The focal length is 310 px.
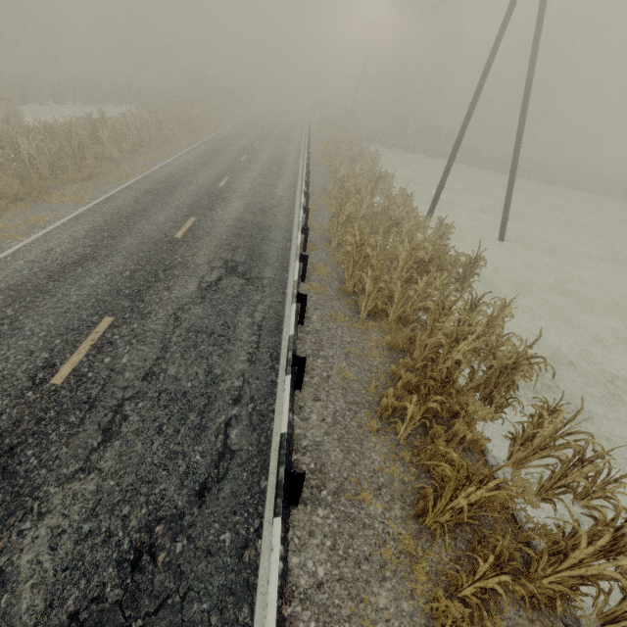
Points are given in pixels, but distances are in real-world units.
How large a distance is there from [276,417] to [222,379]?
1.23 meters

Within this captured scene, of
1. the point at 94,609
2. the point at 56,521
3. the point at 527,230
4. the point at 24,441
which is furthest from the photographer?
the point at 527,230

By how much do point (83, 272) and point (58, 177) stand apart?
7.95 metres

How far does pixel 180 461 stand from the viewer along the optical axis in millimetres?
4398

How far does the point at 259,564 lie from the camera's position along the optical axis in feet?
12.0

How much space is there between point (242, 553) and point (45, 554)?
2.09 metres

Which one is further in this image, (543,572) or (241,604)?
(543,572)

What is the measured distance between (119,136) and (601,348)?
24.5 m

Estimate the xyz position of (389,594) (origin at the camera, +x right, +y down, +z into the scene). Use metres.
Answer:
(0.91, 3.36, 3.75)

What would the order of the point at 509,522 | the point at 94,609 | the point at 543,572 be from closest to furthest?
the point at 94,609 < the point at 543,572 < the point at 509,522

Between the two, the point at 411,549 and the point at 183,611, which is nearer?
the point at 183,611

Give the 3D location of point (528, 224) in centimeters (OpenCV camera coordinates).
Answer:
(1406, -580, 2050)

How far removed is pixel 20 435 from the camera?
170 inches

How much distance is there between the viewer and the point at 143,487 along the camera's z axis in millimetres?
4059

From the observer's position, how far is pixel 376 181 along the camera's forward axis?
52.5 feet

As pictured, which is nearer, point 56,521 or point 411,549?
point 56,521

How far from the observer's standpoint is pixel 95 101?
30.8 m

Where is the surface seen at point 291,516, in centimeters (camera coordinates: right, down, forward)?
(-30, 273, 421)

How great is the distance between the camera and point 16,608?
9.95 ft

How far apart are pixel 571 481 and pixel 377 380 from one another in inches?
130

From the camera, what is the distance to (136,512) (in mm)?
3828

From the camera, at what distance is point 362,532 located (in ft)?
13.9
